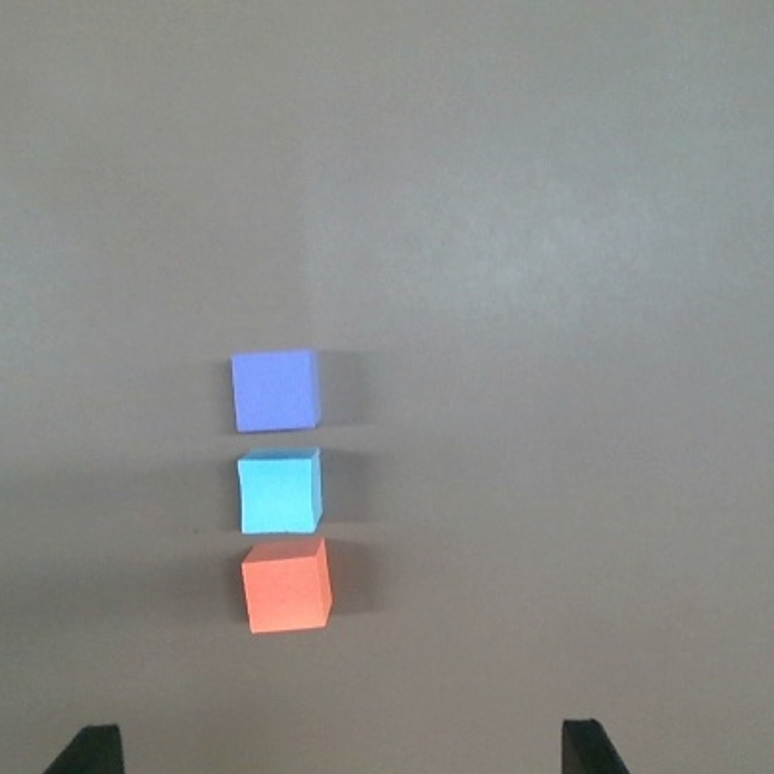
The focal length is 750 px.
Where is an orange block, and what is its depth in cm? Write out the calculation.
Position in the image: (287, 586)
Edge pixels: (244, 591), (328, 580)
Size in the image = √((328 - 244)² + (591 - 580)²) = 85 px
True size ≈ 6.9 cm
Depth = focal length × true size / size in the image = 750 × 6.9 / 85 = 60.9 cm
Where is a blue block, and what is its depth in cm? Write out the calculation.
Position in the image: (275, 383)
Edge pixels: (235, 393), (318, 388)
Size in the image = √((318 - 235)² + (393 - 388)²) = 83 px
True size ≈ 6.4 cm
Depth = focal length × true size / size in the image = 750 × 6.4 / 83 = 57.8 cm
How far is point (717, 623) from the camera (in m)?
0.667
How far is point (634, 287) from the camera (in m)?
0.615
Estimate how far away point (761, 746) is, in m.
0.688
